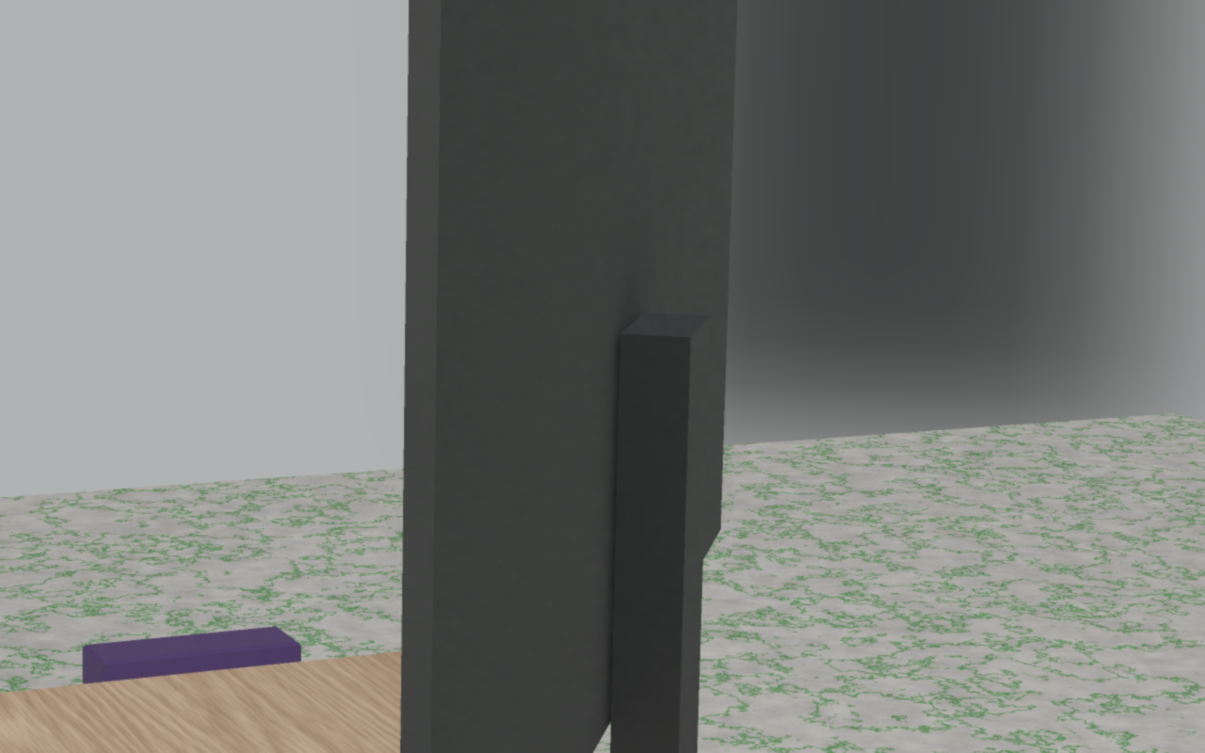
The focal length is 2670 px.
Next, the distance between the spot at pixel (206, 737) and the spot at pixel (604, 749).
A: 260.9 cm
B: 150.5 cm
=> A: 260.9 cm
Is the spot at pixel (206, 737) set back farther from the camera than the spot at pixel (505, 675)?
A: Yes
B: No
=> A: Yes
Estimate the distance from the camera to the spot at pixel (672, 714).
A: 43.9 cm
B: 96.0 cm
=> B: 96.0 cm
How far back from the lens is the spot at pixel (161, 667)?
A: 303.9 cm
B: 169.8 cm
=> A: 303.9 cm
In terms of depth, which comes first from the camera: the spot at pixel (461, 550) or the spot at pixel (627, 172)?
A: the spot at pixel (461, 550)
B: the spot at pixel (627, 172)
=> A: the spot at pixel (461, 550)
